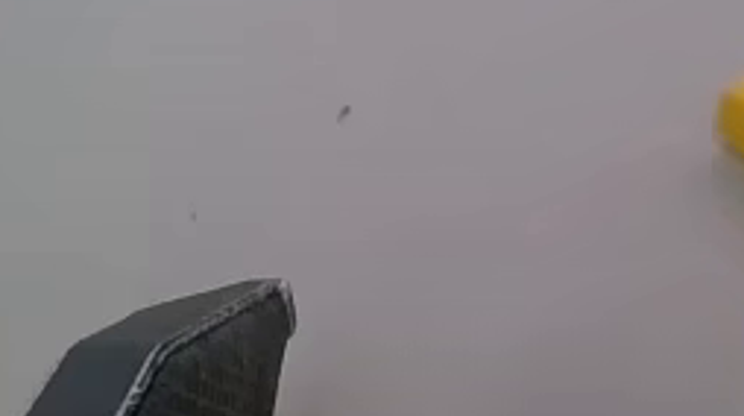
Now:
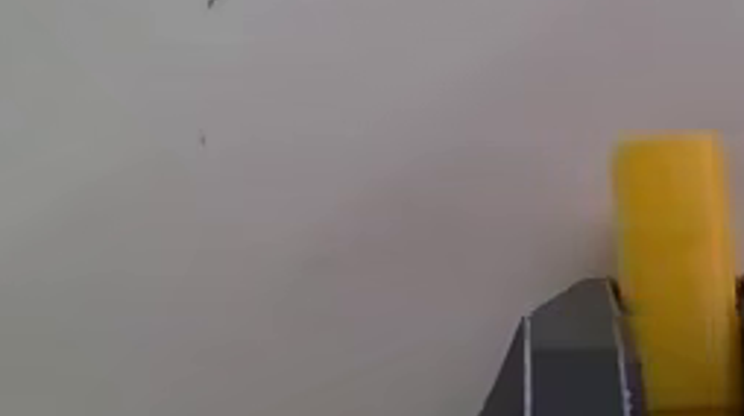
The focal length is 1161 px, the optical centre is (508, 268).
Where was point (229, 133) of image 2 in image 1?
[350, 164]
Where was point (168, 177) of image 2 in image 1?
[325, 197]
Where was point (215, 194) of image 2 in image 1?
[361, 196]
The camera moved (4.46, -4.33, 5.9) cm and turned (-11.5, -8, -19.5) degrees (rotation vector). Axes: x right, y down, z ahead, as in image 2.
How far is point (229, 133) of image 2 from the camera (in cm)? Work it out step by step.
Same point in image 1: (350, 164)
Lens distortion: small
Corrected for the turn = (350, 164) rotated by (11.5, 8, 19.5) degrees = (593, -94)
Parallax in x = 593 − 229 = 364 px
Pixels from centre = 593 − 508 = 85 px
Depth = (focal length × move right − pixels from centre × move ahead) / parallax = (1161 × 4.46 − 85 × 5.9) / 364 = (5178.06 − 501.5) / 364 = 4676.56 / 364 = 12.8 cm
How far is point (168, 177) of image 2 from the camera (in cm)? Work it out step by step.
Same point in image 1: (325, 197)
Lens distortion: small
Corrected for the turn = (325, 197) rotated by (11.5, 8, 19.5) degrees = (557, -69)
Parallax in x = 557 − 168 = 389 px
Pixels from centre = 557 − 508 = 49 px
Depth = (focal length × move right − pixels from centre × move ahead) / parallax = (1161 × 4.46 − 49 × 5.9) / 389 = (5178.06 − 289.1) / 389 = 4888.96 / 389 = 12.6 cm
